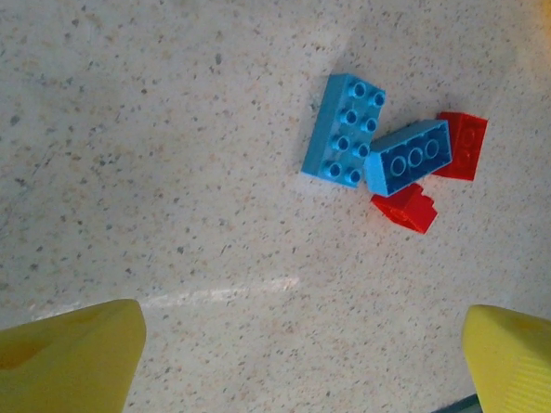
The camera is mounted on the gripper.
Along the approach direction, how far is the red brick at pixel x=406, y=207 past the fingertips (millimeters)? Close to 139 mm.
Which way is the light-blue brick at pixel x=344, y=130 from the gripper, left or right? Right.
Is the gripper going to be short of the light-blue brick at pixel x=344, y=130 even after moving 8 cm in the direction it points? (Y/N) Y
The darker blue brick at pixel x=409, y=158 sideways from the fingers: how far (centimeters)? Around 7.0 cm right.
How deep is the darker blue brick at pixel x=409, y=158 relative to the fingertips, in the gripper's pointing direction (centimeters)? 15.5 cm more.
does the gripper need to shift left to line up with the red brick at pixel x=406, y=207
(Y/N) N
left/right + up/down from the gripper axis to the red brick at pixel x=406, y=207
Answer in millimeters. The gripper should go 68 mm right and 45 mm down.
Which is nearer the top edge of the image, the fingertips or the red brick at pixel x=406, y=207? The red brick at pixel x=406, y=207 is closer to the top edge than the fingertips.
